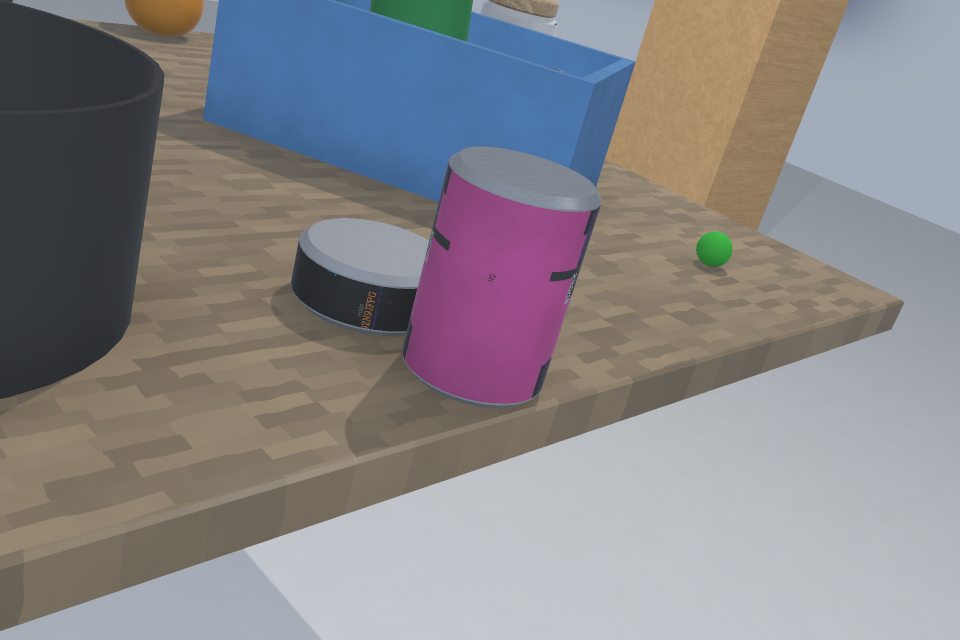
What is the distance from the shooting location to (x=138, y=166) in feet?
1.25

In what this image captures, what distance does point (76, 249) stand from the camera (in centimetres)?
36.0

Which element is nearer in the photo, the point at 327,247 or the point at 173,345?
the point at 173,345

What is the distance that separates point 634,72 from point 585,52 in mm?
2528

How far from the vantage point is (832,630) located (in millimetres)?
1558

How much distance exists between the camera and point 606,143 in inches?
33.23

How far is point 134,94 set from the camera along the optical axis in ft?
1.44

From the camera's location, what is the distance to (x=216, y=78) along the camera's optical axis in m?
0.74

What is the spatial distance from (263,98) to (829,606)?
4.432 feet

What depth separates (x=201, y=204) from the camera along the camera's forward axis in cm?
59.5

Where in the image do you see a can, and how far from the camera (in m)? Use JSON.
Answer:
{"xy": [498, 275], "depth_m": 0.418}

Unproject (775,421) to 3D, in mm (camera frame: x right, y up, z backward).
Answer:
(707, -243, -2231)

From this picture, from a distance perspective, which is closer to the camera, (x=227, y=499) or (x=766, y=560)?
(x=227, y=499)

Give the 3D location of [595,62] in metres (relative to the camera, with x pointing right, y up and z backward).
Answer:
(0.104, 0.231, -0.837)

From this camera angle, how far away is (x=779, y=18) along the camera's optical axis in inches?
113.93

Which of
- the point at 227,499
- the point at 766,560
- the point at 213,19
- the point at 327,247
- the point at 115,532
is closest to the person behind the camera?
the point at 115,532

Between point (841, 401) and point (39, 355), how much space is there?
2.37m

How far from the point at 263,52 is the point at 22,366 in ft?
1.40
